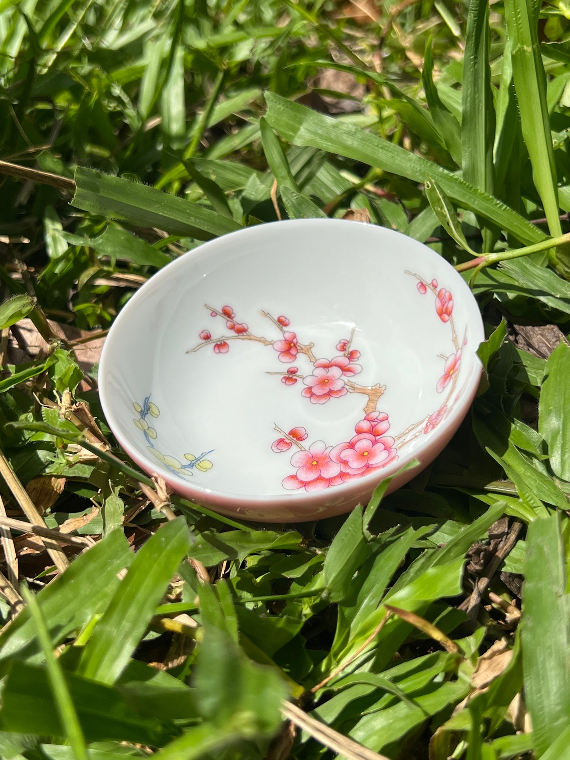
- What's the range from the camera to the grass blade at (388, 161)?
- 20.9 cm.
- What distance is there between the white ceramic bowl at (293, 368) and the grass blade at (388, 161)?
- 4.7 cm.
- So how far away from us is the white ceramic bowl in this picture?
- 21.3 cm.
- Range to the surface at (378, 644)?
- 15.5 cm.
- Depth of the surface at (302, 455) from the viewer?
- 19.6 cm.
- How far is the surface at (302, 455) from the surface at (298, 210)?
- 5.6 cm.
